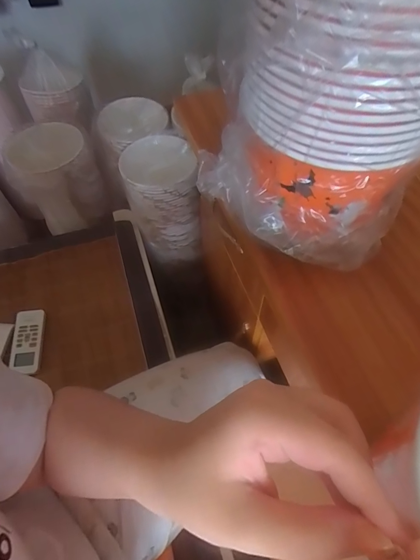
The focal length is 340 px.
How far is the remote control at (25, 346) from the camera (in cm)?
68.0
